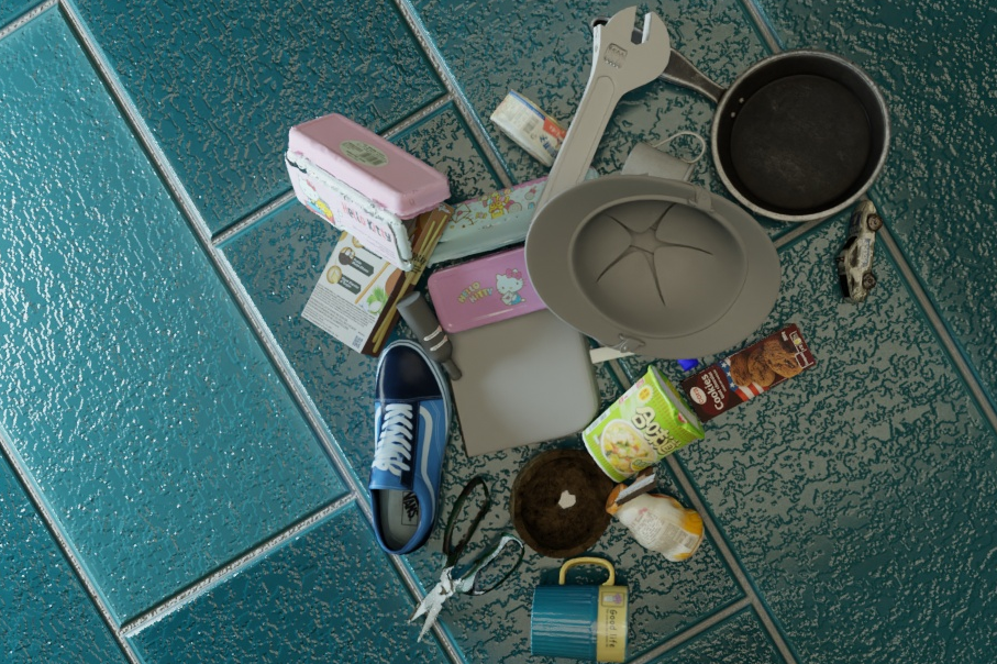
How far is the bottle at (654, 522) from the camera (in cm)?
111.2
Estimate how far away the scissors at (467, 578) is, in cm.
114.4
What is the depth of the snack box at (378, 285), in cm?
111.8
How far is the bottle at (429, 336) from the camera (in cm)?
111.1
